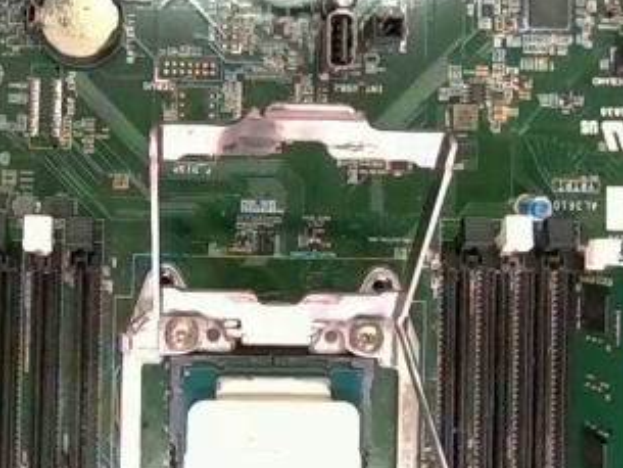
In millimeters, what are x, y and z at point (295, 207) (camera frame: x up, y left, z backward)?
(7, 4, -210)

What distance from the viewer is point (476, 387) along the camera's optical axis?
8.45 inches

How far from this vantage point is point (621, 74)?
8.75 inches

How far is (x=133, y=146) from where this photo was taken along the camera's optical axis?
20.4cm

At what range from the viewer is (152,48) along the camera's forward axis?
20.4 cm

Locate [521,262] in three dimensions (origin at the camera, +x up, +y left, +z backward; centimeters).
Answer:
(-0.7, -5.3, -21.2)

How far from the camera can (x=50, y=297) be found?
0.648 feet

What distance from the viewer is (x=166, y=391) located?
20.4cm

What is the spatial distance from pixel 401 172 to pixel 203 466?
89 mm

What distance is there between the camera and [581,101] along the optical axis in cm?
22.1

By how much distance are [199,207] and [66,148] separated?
1.46 inches

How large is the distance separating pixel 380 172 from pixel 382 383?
5.3cm

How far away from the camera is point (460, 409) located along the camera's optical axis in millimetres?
214

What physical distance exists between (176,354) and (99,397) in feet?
0.07

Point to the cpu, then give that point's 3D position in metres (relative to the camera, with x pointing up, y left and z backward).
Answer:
(266,442), at (-0.051, 0.011, -0.201)
